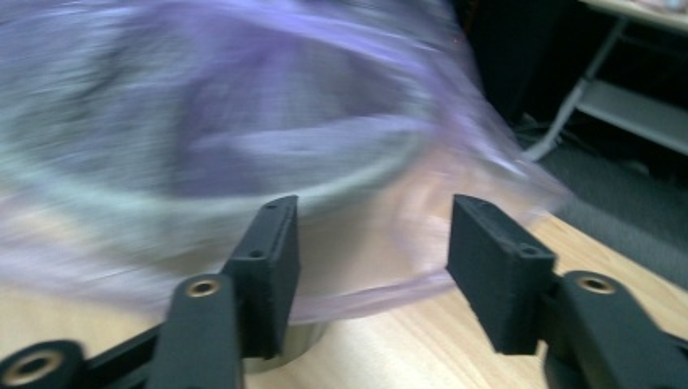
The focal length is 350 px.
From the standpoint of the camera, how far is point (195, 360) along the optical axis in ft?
0.15

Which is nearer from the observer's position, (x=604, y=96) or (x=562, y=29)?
(x=562, y=29)

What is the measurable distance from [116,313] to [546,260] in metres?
0.32

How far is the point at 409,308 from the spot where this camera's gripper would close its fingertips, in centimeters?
23.4

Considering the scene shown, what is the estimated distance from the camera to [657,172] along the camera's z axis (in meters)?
1.72

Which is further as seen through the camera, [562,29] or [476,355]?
[562,29]

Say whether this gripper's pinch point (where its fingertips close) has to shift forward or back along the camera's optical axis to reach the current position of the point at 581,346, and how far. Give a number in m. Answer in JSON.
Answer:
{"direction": "back", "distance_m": 0.056}

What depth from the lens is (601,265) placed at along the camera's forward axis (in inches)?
15.32

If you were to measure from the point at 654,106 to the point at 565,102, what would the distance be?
1.078ft

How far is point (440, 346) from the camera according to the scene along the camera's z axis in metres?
0.30

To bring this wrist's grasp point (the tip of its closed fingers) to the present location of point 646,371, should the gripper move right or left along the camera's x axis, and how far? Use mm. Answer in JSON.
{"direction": "right", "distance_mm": 32}

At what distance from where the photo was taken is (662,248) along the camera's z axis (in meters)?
1.36

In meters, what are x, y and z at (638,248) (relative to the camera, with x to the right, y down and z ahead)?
(1.135, 0.209, 1.346)

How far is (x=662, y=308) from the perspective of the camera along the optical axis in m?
0.35

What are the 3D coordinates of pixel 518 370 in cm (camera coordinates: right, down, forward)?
(14.5, 14.5, 28.9)

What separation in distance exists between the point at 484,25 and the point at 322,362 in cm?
186.5

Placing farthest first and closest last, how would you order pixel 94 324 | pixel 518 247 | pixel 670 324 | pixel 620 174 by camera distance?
1. pixel 620 174
2. pixel 670 324
3. pixel 94 324
4. pixel 518 247

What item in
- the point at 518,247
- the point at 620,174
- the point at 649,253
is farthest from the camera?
the point at 620,174

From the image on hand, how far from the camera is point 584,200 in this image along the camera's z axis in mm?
1534

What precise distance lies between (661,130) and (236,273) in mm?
2016

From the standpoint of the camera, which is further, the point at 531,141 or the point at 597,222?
the point at 531,141

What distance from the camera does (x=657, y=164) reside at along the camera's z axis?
171.3cm

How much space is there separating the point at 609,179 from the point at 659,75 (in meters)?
0.48

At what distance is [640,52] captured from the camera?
1.46 metres

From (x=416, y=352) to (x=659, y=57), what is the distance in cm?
184.5

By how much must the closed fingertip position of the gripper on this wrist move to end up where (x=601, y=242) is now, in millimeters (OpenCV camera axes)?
(989, 178, 1242)

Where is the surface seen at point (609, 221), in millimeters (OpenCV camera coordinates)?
(1102, 110, 1449)
